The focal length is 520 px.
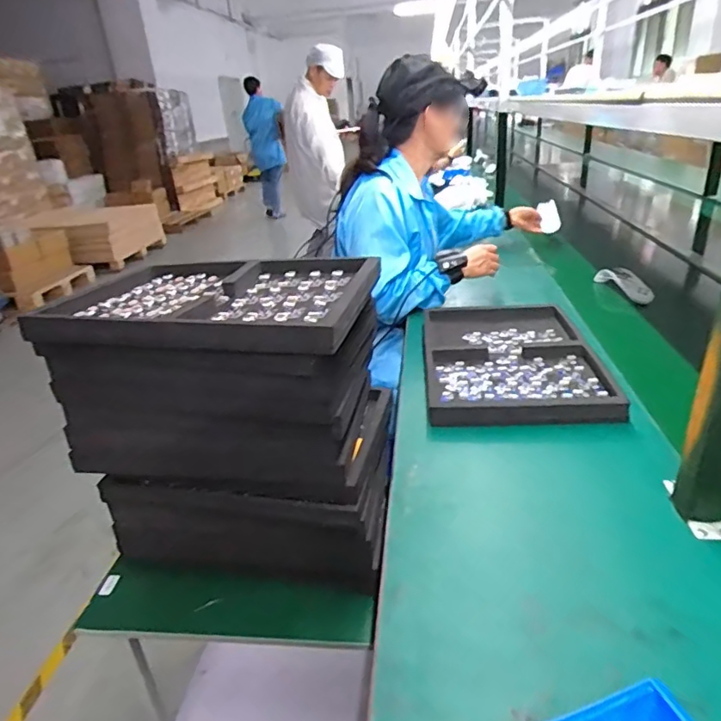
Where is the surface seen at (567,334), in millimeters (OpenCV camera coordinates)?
(400, -51, 1014)

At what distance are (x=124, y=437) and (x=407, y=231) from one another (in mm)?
771

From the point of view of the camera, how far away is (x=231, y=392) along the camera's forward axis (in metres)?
0.705

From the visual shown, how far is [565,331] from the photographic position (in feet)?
3.376

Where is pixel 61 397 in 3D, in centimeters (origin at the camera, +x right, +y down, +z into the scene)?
(-42.2, 5.1, 74.0)

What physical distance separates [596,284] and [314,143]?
1.885 metres

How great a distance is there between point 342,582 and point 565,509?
399 millimetres

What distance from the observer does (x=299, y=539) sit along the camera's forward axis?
847 millimetres

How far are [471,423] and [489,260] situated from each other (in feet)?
1.903

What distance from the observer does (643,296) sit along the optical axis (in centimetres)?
121.1

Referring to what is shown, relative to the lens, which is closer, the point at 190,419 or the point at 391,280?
the point at 190,419

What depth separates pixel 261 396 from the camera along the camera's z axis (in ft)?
2.271

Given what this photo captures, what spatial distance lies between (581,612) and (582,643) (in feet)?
0.122

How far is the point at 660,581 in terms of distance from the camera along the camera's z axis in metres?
0.549

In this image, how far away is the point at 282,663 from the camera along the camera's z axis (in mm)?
1045

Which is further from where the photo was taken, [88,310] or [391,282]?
[391,282]

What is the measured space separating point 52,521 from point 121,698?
623 mm

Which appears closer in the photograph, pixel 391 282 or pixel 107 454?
pixel 107 454

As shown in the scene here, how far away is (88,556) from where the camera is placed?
149.0cm

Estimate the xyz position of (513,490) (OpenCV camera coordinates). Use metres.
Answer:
(0.202, 0.172, 0.695)

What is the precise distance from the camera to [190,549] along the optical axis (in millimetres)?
863

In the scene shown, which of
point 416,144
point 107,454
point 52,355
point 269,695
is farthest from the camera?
point 416,144

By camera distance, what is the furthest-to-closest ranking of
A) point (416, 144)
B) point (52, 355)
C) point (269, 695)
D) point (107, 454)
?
point (416, 144)
point (269, 695)
point (107, 454)
point (52, 355)
